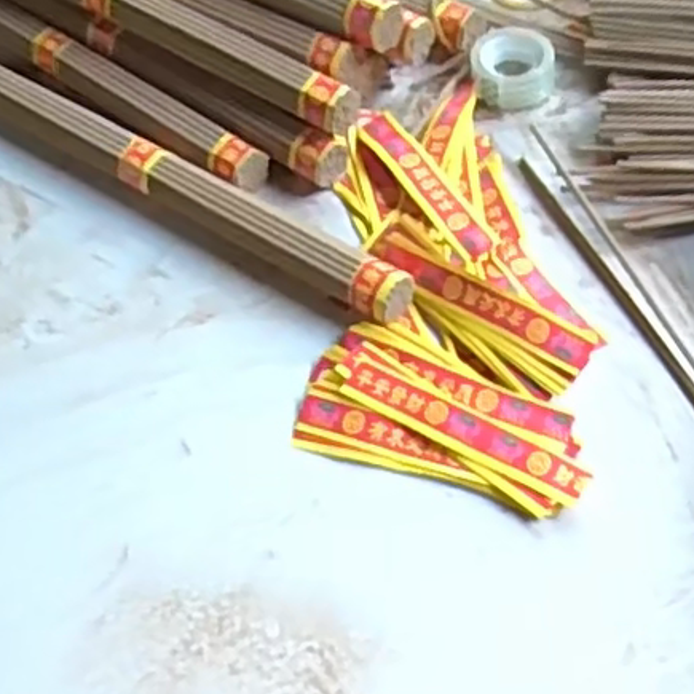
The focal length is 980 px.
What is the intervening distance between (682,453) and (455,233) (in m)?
0.152

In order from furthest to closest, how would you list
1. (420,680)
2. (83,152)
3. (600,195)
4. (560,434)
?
(83,152), (600,195), (560,434), (420,680)

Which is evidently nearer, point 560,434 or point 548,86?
point 560,434

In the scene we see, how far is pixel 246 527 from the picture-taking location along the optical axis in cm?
43.0

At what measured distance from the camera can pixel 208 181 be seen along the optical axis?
523 mm

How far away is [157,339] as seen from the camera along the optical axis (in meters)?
0.493

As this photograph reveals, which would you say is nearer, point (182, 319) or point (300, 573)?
point (300, 573)

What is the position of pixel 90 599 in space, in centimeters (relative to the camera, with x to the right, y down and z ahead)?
(-10.6, 10.5, 42.1)

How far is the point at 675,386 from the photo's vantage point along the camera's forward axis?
0.434 meters

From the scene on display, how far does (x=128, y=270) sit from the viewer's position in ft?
1.703

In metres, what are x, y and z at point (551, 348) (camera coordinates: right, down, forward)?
(0.092, 0.001, 0.436)

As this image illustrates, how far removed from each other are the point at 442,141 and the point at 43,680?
317 millimetres

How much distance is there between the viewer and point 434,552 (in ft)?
1.342

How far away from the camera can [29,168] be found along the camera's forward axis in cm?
56.6

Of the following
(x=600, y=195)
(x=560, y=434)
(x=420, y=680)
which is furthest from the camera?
(x=600, y=195)

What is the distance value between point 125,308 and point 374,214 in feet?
0.438

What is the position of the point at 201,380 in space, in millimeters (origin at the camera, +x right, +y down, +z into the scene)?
(-68, 16, 477)

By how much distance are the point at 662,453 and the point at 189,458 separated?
213 mm

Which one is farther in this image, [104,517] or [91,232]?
[91,232]

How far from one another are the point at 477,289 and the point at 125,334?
0.175m

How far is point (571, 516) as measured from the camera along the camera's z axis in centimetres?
40.7

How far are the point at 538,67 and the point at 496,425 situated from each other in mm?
222

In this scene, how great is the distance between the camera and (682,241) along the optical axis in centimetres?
47.9
